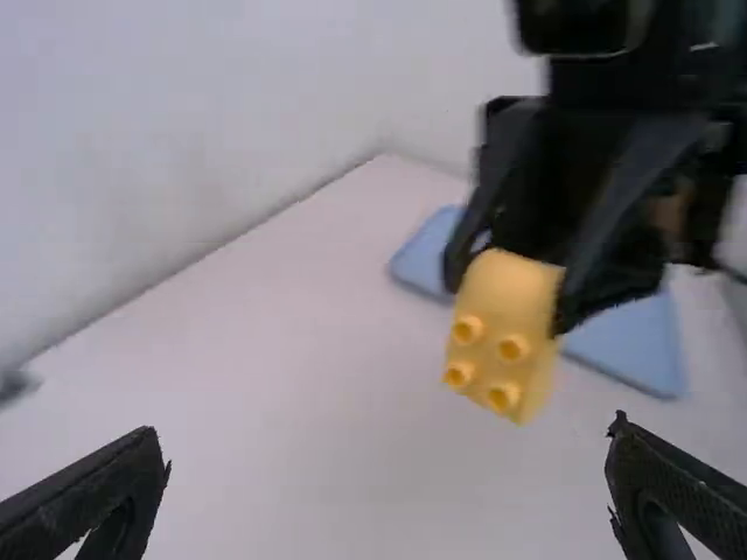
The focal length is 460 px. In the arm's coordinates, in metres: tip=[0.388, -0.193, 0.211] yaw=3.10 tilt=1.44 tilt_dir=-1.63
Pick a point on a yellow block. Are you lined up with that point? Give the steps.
Yellow block: at (502, 352)
Going straight down, the gripper lands: below the image
Error right in the image ≈ 0.034 m
Error up in the image ≈ 0.037 m
Image right, in the arm's axes = (cos(yaw), sin(yaw)) = (cos(3.10), sin(3.10)) = (-0.999, 0.042)
Image up, in the arm's axes = (-sin(yaw), cos(yaw)) = (-0.042, -0.999)
Move = error right * image right + error up * image up = 0.034 * (-0.999, 0.042) + 0.037 * (-0.042, -0.999) = (-0.036, -0.036) m
New position = tip + move = (0.388, -0.193) + (-0.036, -0.036) = (0.352, -0.229) m
Length of the move = sqrt((-0.036)^2 + (-0.036)^2) = 0.051 m
Lined up (within 0.02 m)? 0.051 >= 0.02, so no
